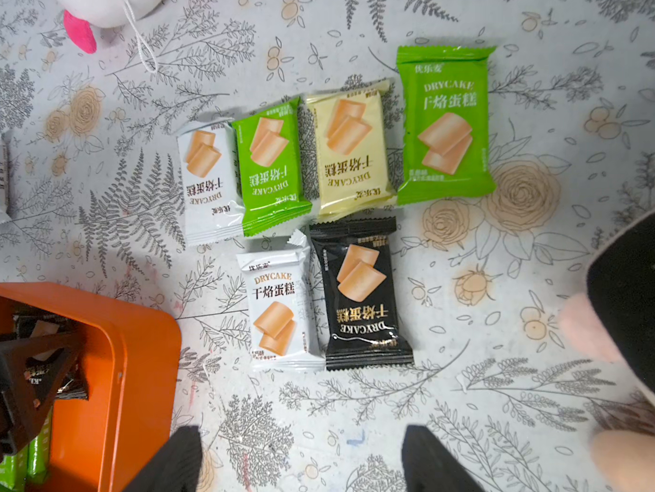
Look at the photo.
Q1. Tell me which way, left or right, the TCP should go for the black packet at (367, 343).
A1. right

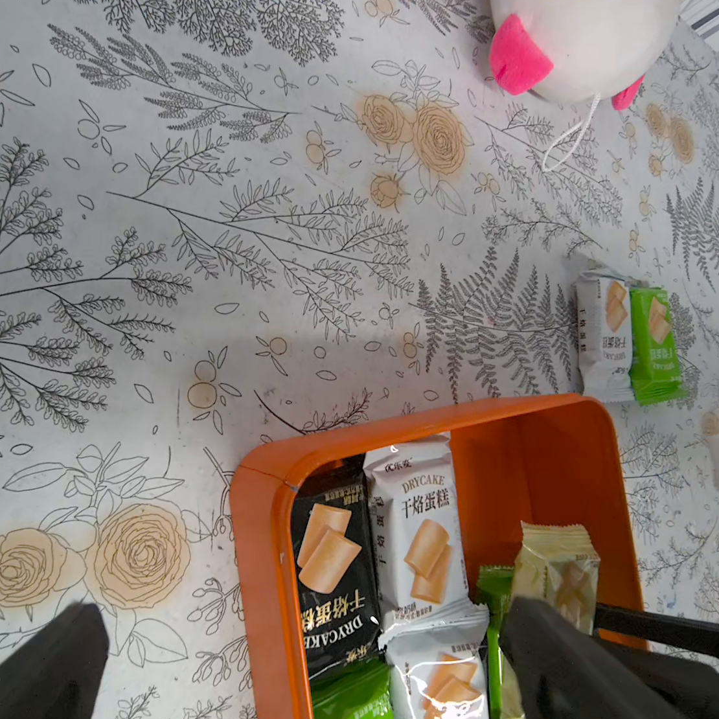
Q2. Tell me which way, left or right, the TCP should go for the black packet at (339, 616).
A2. right

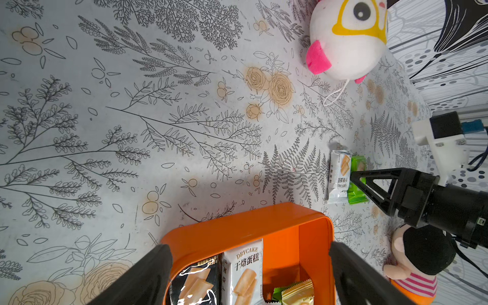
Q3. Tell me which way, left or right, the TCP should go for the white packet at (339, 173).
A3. right

